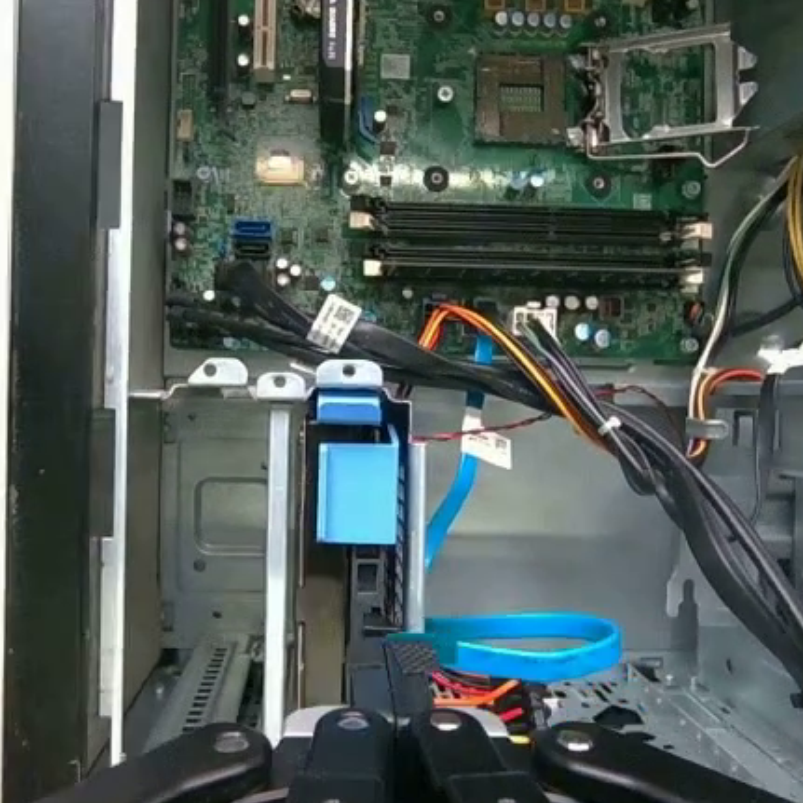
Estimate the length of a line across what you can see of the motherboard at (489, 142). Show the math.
Physical size ≈ 22.7 cm
Edge pixels: (173, 135), (676, 147)
Size in pixels = √((676 - 173)² + (147 - 135)²) = 503 px
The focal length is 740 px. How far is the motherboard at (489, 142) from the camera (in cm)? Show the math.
Distance from the camera = focal length × physical size / size in pixels = 740 × 22.7 / 503 = 33.4 cm
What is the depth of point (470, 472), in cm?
28.3
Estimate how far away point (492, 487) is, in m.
0.35
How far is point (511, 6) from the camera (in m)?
0.34
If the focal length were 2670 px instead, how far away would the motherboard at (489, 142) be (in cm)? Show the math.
Distance from the camera = focal length × physical size / size in pixels = 2670 × 22.7 / 503 = 120.5 cm
